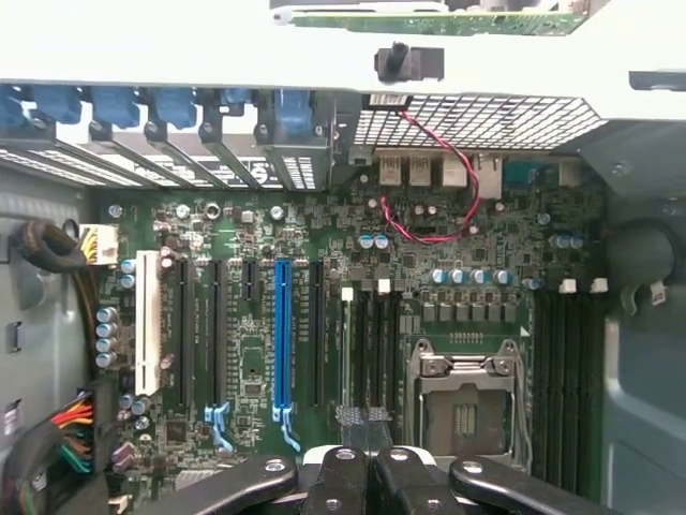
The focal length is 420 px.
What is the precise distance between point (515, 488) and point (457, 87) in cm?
10.2

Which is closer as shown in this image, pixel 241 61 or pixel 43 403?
pixel 241 61

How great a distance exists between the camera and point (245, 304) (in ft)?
0.882

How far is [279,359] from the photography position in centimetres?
26.1

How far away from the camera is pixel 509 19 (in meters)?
0.211

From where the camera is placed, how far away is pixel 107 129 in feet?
0.515

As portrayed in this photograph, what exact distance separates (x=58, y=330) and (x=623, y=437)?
34.4 centimetres

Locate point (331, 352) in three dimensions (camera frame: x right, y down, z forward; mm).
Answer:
(-7, 58, 271)

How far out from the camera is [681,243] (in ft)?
0.720

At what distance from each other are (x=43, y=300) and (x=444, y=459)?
248 millimetres

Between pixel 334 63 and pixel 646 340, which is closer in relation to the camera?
pixel 334 63

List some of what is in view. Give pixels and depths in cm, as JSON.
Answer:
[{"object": "socket", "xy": [467, 397], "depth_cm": 27.1}, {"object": "ram", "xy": [345, 354], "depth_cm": 24.4}]

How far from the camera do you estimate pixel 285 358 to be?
0.859 ft

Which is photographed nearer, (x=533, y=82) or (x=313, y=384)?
(x=533, y=82)

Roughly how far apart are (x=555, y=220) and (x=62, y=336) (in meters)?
0.313

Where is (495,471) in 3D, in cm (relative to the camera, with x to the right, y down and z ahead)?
(3.3, 4.5, 9.0)

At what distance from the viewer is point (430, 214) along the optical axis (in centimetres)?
26.2

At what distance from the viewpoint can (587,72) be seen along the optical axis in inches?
4.80
